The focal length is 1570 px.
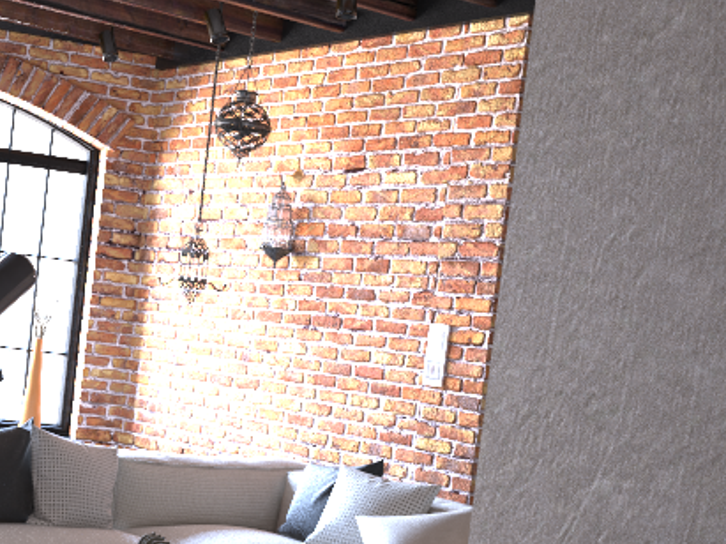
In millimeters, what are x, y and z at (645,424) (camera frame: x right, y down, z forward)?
(135, 73, 748)

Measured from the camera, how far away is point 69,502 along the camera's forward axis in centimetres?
577

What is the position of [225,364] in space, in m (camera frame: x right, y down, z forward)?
(-0.69, 0.46, 7.79)

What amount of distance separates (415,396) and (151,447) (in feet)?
7.29

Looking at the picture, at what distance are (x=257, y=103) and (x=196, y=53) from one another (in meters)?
0.62

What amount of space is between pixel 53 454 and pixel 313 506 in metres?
1.06

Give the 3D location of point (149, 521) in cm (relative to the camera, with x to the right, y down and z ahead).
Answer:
(-87, 101, 626)

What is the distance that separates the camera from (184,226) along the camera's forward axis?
8.27 metres

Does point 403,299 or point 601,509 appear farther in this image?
point 403,299

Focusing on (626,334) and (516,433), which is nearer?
(626,334)

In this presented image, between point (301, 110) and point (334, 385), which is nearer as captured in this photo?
point (334, 385)

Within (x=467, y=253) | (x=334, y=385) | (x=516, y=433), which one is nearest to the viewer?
(x=516, y=433)

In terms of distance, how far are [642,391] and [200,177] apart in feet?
24.7

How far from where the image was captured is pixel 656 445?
741 mm

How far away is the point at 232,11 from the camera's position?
24.6 feet

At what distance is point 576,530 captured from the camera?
77 centimetres

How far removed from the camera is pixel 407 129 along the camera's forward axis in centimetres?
685

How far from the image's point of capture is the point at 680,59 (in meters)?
0.76

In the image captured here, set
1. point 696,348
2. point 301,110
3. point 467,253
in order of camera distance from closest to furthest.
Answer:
point 696,348
point 467,253
point 301,110

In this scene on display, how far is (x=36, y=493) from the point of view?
576 cm

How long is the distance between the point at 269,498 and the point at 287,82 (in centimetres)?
215

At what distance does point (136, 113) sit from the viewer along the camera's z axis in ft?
28.4

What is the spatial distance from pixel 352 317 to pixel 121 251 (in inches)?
81.4
